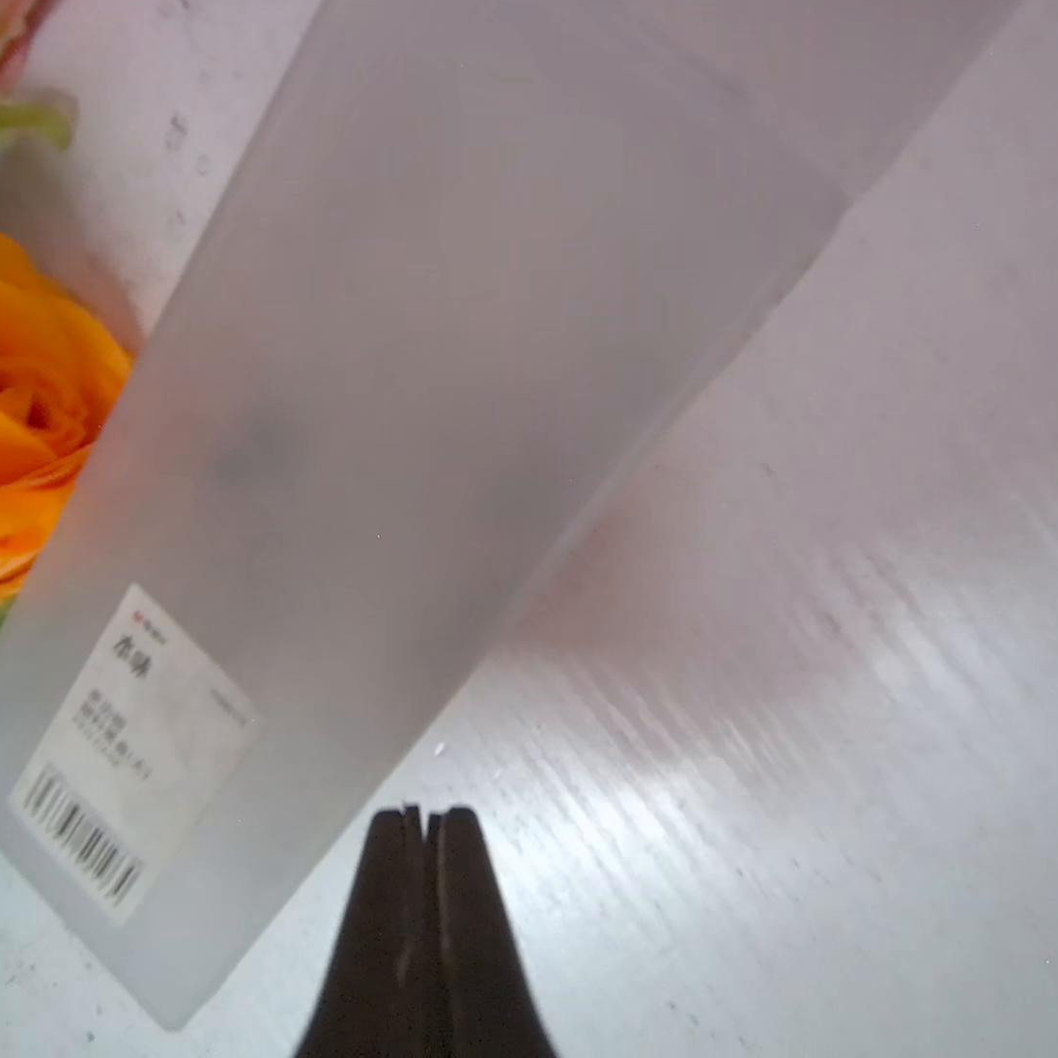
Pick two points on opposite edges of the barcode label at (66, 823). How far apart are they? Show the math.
Physical size ≈ 2.6 cm
Opposite edges: (32, 785), (130, 892)
Apparent size = √((130 - 32)² + (892 - 785)²) = 145 px
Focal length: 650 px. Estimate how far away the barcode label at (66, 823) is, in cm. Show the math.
Depth = focal length × physical size / apparent size = 650 × 2.6 / 145 = 11.7 cm
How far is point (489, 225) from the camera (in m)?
0.089
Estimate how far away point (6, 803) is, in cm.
12.6
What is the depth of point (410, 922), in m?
0.072
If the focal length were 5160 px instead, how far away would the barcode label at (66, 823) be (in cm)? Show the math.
Depth = focal length × physical size / apparent size = 5160 × 2.6 / 145 = 92.5 cm
